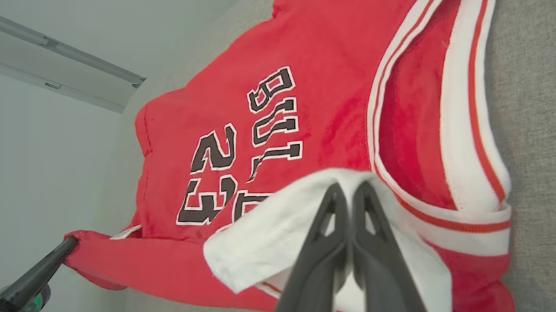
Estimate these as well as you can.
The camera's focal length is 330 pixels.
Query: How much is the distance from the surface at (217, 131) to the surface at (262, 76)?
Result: around 7.2 cm
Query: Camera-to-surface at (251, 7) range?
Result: around 34.7 cm
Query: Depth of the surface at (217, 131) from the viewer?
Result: around 31.7 cm
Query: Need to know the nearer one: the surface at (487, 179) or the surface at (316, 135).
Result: the surface at (487, 179)
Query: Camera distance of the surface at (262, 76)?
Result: around 27.6 cm
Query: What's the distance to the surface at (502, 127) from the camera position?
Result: around 13.1 cm
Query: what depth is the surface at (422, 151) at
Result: around 14.8 cm
